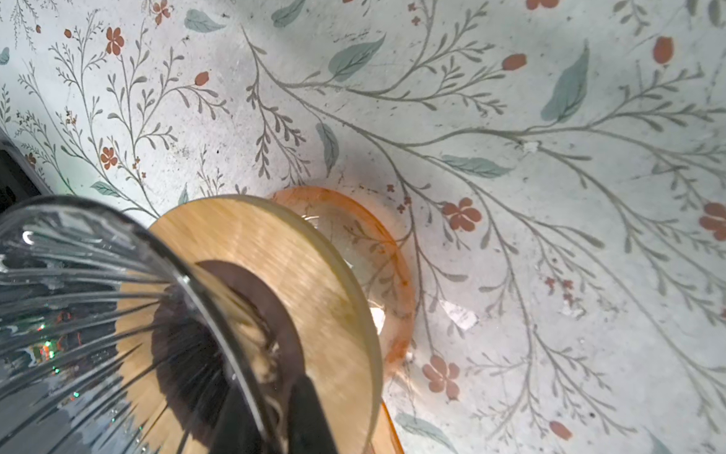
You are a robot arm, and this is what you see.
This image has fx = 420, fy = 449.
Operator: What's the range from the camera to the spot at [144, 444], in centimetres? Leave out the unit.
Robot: 12.4
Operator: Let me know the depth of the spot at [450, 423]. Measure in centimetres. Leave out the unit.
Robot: 22.7
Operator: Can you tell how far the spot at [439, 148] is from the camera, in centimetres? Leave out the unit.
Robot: 20.6
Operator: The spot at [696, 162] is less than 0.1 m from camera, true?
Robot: No
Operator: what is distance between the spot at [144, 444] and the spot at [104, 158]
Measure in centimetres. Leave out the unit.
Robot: 21.5
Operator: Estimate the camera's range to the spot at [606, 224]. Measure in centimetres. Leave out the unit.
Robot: 19.4
